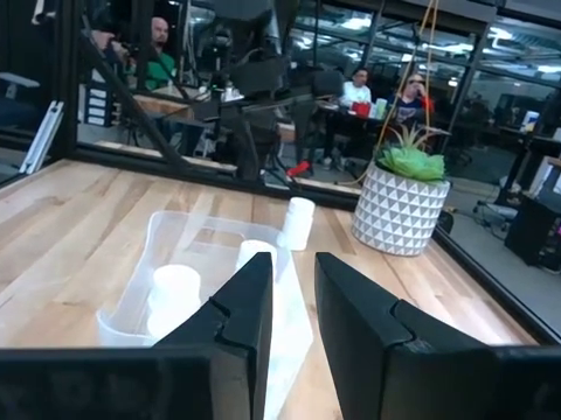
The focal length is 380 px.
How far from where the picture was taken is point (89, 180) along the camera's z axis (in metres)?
0.65

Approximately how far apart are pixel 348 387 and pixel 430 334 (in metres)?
0.03

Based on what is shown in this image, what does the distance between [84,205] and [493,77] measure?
4.36 metres

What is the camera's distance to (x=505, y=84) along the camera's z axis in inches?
152.92

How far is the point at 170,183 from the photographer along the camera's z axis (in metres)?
0.71

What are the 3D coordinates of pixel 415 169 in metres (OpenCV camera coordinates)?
(0.203, -0.061, 0.582)

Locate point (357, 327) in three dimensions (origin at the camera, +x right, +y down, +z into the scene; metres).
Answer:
(0.015, 0.023, 0.076)

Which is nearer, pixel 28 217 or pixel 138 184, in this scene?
pixel 28 217

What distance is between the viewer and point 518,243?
2.98m

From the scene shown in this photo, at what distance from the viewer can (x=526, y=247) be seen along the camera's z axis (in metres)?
2.90

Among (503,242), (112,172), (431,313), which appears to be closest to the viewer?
(431,313)

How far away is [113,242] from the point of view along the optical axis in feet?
1.55

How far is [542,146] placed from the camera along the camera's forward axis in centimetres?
305.4

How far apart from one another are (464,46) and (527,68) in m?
0.76

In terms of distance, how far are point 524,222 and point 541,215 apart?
6.26 inches

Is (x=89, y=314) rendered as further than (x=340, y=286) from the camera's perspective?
Yes

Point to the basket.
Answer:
[200, 271]

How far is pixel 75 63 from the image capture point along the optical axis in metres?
0.69
